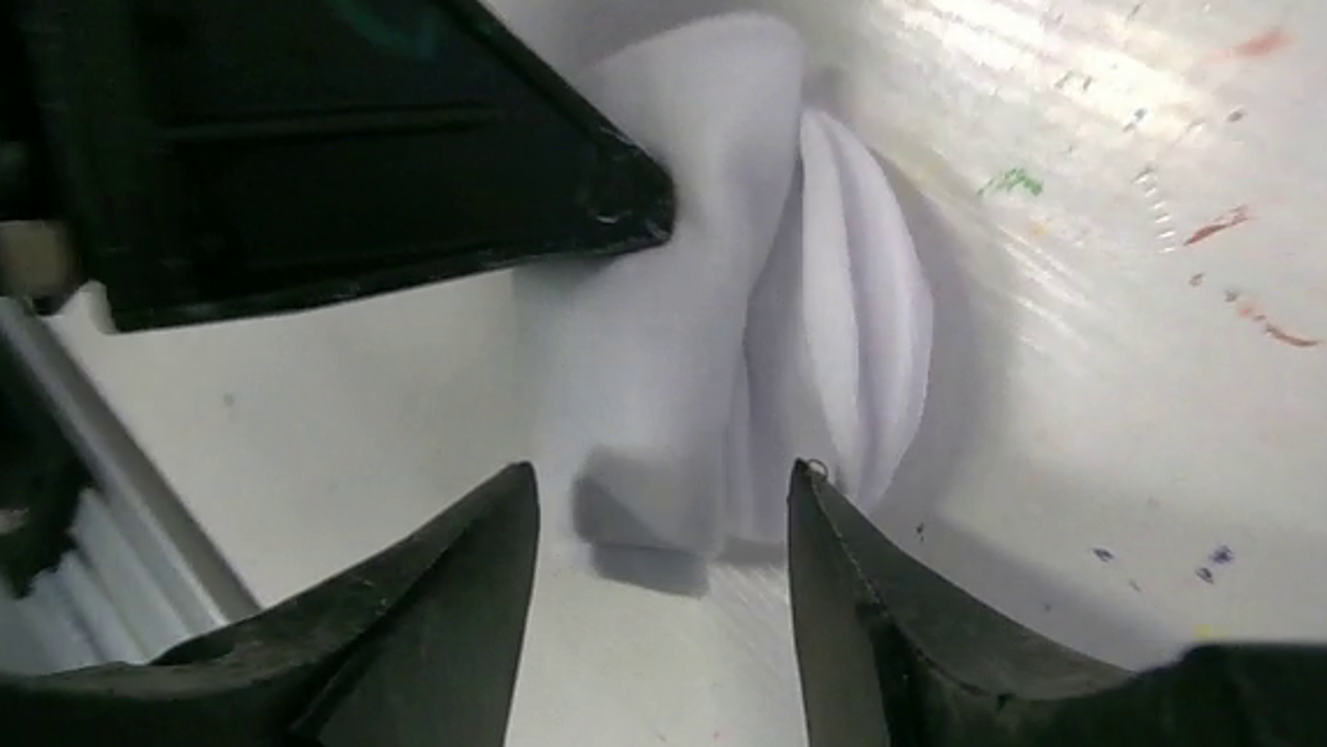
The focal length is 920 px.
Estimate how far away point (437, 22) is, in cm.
13.0
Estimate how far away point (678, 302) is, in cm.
16.3
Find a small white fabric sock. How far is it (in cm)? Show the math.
Position in the image: (736, 349)
Edge pixels: (694, 25), (750, 539)
Apparent size = √((750 − 694)² + (539 − 25)²) = 517 px
True size ≈ 9.7 cm
Distance = focal length × true size / apparent size = 920 × 9.7 / 517 = 17.3 cm
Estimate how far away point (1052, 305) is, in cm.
15.2
